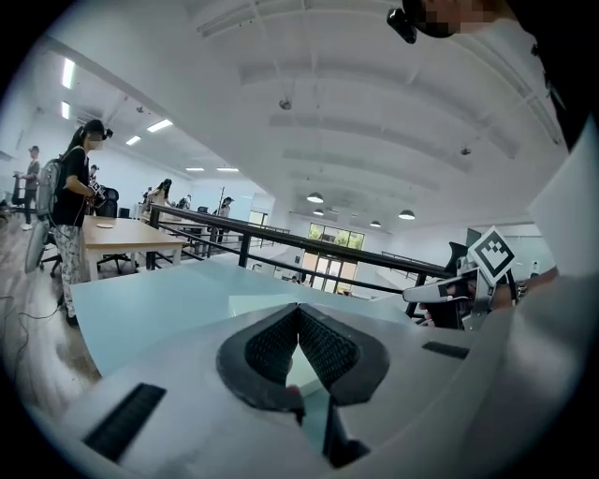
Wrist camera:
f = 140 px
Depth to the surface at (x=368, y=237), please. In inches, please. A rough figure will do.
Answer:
around 269 inches
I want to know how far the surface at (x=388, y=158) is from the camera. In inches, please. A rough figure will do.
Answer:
around 133 inches
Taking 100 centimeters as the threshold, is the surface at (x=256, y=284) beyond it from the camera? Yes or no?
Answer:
no
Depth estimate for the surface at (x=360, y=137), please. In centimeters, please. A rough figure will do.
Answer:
around 301 centimeters
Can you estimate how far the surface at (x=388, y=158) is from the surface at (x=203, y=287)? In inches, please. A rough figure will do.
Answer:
around 192 inches
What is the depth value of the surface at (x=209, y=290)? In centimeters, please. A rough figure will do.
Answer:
around 50 centimeters
